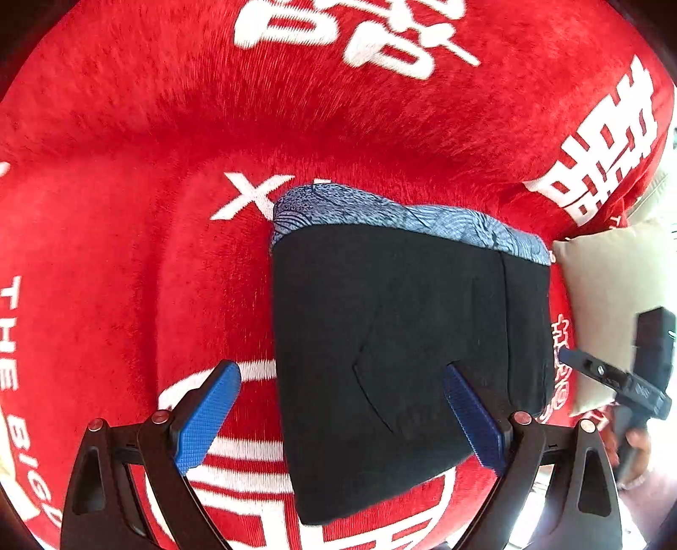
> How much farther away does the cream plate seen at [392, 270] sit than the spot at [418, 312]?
I can't answer that: there isn't a cream plate in the photo.
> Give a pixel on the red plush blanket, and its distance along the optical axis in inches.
[169, 254], 7.3 inches
